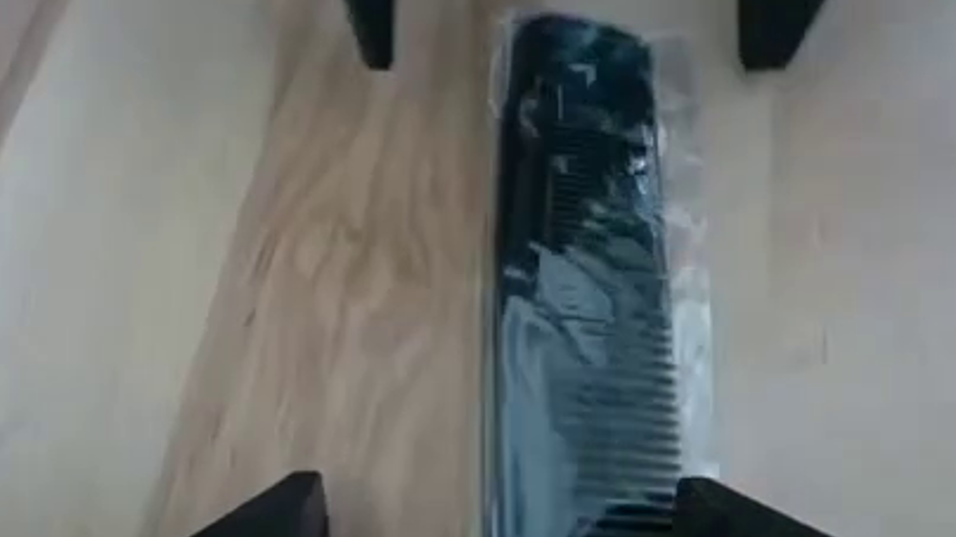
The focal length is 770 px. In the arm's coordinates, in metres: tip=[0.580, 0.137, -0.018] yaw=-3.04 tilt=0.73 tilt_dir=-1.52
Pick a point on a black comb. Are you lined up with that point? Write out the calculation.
Black comb: pixel (585, 500)
Going straight down, the gripper lands at: (501, 506)
Gap right in the image: about 0.011 m
Gap up in the image: about 0.000 m
Image right, in the arm's axes = (cos(yaw), sin(yaw)) = (cos(-3.04), sin(-3.04)) = (-0.995, -0.101)
Image up, in the arm's axes = (-sin(yaw), cos(yaw)) = (0.101, -0.995)
Move = gap right * image right + gap up * image up = 0.011 * (-0.995, -0.101) + 0.000 * (0.101, -0.995) = (-0.011, -0.001) m
New position = tip + move = (0.580, 0.137) + (-0.011, -0.001) = (0.569, 0.136) m
Distance to move = sqrt((-0.011)^2 + (-0.001)^2) = 0.011 m
Lined up (within 0.02 m)? 0.011 < 0.02, so yes
